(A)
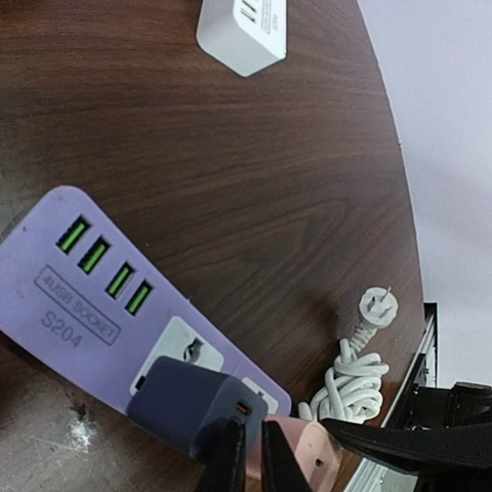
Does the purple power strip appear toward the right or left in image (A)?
left
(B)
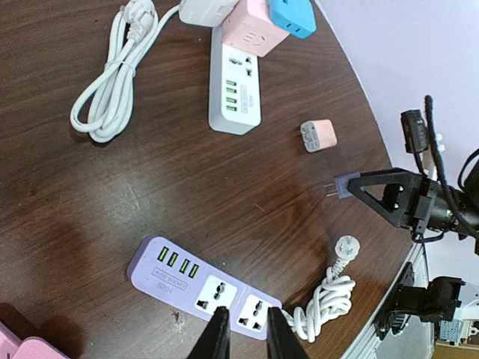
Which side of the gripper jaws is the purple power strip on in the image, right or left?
left
